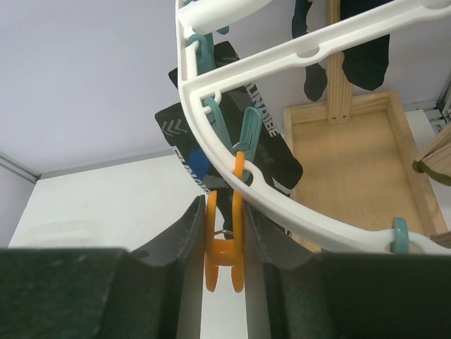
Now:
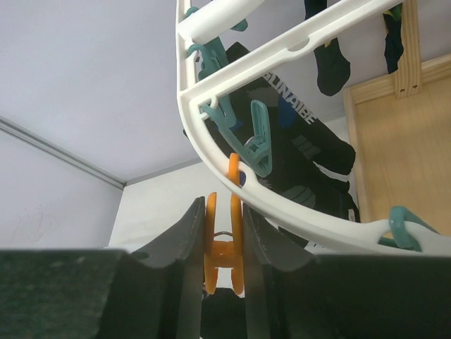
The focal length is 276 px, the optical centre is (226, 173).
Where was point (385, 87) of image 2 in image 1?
[320, 112]
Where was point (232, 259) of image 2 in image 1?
moved
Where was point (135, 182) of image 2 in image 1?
[53, 176]
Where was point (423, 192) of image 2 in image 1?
[345, 212]
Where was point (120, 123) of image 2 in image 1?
[43, 107]
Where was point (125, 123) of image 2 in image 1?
[49, 107]
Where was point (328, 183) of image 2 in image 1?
hidden
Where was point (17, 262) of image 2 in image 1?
on the gripper
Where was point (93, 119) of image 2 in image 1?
[6, 96]
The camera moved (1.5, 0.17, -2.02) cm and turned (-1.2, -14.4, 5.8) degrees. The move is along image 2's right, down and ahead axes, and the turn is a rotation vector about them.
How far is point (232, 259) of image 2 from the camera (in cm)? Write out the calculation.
In image 1: it moved, so can't triangulate
Estimated depth ≈ 12.7 cm
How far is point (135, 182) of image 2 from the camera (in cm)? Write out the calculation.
In image 1: (53, 176)
Lens distortion: small
With the camera's turn undone = (53, 176) rotated by (1.2, 14.4, -5.8) degrees = (139, 182)
Parallax in x = 139 - 135 = 4 px, too small to triangulate
Estimated depth ≈ 102.8 cm
